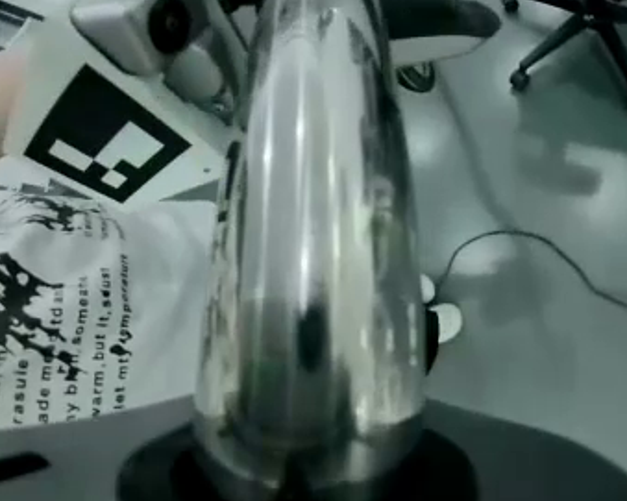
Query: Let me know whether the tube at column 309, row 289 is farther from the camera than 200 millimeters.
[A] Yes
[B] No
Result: B
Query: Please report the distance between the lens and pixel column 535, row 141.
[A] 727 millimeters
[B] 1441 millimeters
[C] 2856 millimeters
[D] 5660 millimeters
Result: A
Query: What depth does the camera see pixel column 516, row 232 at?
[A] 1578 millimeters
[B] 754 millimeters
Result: B
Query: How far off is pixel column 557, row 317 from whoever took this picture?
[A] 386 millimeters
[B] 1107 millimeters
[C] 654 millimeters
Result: C
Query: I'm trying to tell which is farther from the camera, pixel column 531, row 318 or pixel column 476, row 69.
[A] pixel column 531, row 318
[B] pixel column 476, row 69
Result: B
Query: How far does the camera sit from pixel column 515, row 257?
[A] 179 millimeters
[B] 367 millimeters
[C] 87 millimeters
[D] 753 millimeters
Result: D
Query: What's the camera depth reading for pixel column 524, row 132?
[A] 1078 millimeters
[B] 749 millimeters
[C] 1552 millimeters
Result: B
